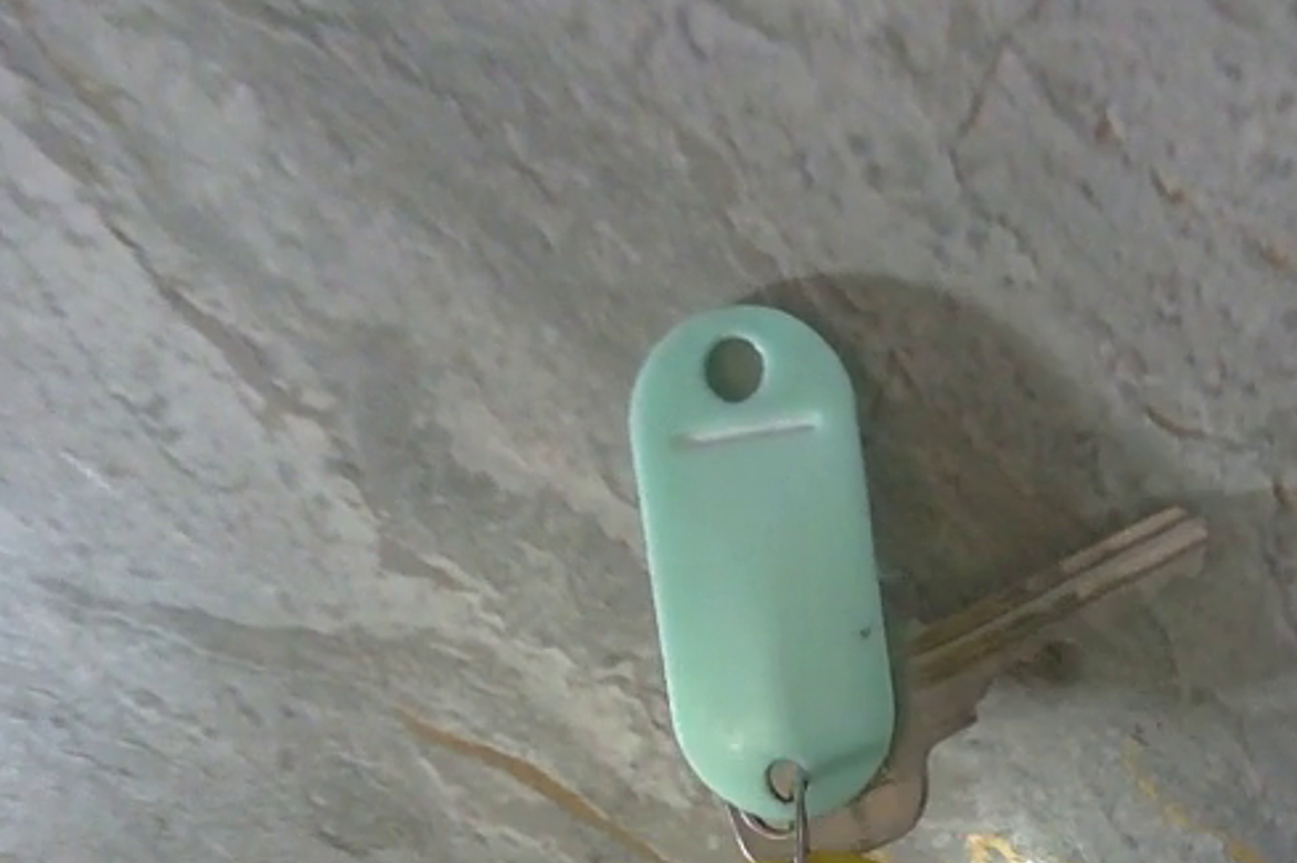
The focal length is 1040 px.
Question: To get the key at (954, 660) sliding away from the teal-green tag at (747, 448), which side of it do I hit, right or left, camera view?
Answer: left

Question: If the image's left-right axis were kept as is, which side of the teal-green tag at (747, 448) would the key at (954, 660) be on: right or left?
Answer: right

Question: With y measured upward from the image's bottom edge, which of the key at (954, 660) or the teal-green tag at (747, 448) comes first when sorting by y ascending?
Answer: the key

